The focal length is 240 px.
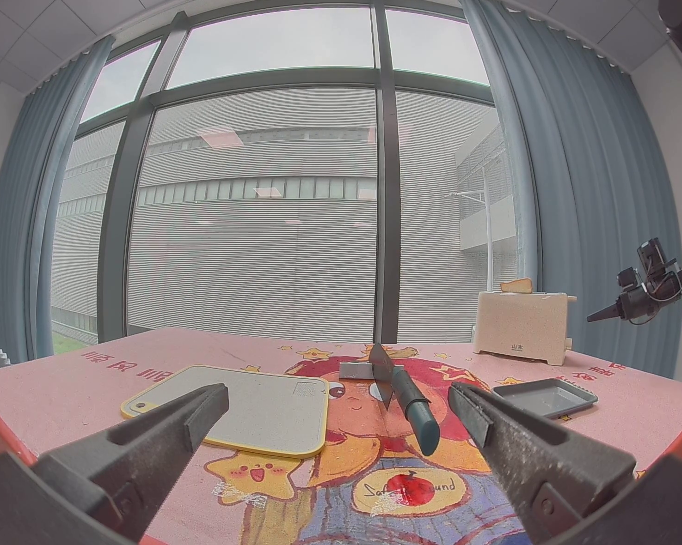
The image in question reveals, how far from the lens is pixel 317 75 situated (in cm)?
100.6

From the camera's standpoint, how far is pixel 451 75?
3.403 feet

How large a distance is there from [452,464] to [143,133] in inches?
71.93

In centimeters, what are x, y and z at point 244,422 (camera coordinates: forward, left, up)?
(24.0, 11.0, -17.5)

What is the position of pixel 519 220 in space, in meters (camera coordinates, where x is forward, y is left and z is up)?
(0.900, -0.775, 0.224)

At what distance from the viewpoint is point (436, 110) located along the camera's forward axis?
1.050 m

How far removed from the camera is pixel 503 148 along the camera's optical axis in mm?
1020

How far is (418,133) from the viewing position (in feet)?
3.410

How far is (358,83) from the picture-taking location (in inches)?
40.30

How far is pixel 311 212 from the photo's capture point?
1.020 metres

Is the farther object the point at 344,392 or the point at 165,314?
the point at 165,314

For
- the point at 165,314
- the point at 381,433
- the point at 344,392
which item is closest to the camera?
the point at 381,433

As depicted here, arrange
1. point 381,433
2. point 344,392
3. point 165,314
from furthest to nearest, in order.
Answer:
1. point 165,314
2. point 344,392
3. point 381,433

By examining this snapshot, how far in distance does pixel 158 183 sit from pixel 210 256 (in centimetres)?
56.0

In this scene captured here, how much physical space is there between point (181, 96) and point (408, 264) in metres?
1.559

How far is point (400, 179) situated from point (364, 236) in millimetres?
285

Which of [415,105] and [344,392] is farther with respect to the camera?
[415,105]

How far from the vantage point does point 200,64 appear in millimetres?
1072

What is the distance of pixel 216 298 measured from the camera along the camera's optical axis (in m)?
1.008

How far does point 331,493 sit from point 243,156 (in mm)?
1240

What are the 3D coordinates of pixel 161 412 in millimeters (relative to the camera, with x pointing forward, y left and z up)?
(61, 59, -47)

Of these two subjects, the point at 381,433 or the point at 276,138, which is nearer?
the point at 381,433

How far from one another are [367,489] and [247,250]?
1.002 metres
